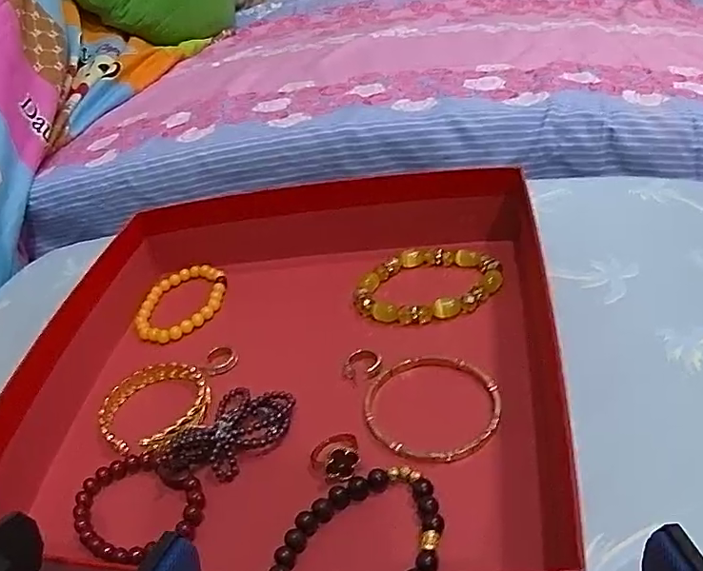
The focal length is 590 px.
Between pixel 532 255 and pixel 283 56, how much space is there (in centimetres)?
56.5

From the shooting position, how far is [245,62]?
0.736 metres

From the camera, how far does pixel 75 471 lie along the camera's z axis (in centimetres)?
25.4

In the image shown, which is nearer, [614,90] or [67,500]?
[67,500]

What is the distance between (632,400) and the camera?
0.221 meters

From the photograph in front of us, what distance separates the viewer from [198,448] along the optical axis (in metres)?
0.242

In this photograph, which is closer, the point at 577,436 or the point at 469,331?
the point at 577,436

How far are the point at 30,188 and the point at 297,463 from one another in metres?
0.461

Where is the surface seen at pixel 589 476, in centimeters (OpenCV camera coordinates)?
(8.7, 6.9, 19.7)

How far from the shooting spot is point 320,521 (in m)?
0.204

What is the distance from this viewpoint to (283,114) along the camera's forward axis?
0.509m

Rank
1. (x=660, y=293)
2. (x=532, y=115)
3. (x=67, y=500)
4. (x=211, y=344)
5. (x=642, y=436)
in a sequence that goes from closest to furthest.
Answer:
(x=642, y=436) → (x=67, y=500) → (x=660, y=293) → (x=211, y=344) → (x=532, y=115)

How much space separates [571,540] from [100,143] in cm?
59.7

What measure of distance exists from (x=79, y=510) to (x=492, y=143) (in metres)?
0.364

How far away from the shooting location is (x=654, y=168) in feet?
1.314

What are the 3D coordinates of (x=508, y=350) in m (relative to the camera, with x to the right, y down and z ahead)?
(0.071, 0.029, 0.261)

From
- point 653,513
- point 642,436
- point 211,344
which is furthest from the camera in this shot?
point 211,344

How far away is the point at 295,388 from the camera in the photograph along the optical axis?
0.270m

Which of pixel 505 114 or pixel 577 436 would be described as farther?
pixel 505 114

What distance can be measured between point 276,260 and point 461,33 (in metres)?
0.478

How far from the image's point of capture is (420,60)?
1.948 feet

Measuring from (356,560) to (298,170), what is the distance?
342 mm

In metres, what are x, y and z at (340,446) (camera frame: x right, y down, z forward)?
(-0.005, 0.066, 0.236)
